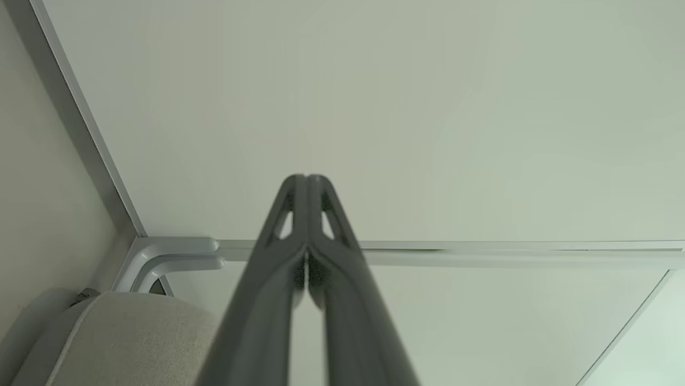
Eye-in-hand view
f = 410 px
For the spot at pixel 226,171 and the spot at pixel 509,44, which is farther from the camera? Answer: The spot at pixel 226,171
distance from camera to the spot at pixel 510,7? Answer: 533 millimeters
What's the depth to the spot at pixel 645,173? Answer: 727 millimeters
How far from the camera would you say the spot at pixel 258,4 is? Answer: 524 millimeters
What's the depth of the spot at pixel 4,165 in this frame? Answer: 542 millimeters
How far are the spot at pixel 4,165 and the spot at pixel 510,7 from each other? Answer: 753 millimeters
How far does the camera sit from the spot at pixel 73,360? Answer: 529 millimeters
